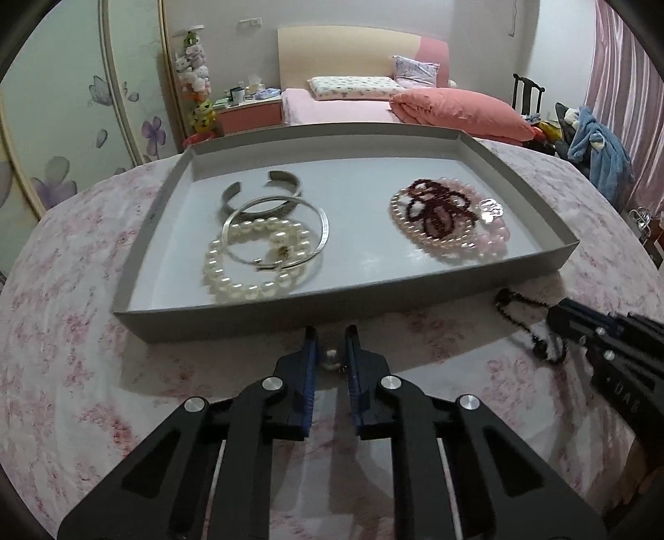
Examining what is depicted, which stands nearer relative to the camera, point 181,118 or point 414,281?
point 414,281

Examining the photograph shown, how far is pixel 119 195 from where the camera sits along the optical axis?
234 mm

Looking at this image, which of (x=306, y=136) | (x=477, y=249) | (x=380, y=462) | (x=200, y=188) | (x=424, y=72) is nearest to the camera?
(x=380, y=462)

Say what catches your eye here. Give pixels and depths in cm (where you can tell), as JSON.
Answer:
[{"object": "silver cuff", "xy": [286, 177], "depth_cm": 21.5}, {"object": "pearl bracelet", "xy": [257, 283]}, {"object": "small pearl earring", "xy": [331, 356], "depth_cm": 11.8}, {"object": "silver bangle", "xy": [324, 224]}, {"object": "grey tray", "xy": [291, 312], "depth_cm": 11.4}]

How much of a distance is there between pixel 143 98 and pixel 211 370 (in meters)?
1.80

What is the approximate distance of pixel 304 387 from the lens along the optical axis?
0.257ft

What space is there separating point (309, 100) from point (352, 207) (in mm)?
1608

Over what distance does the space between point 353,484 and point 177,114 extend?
2.31 m

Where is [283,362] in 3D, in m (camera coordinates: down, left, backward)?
(0.035, 0.018, -0.093)

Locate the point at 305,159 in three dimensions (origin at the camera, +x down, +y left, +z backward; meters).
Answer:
(-0.114, 0.027, -0.247)

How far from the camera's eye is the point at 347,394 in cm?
11.1

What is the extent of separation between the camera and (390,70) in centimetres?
159.7

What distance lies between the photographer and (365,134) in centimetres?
25.2

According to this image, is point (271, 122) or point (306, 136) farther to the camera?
point (271, 122)

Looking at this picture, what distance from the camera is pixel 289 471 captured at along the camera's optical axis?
86 mm

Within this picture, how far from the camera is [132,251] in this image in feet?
0.41

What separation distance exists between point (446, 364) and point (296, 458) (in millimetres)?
88

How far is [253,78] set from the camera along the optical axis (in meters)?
1.51
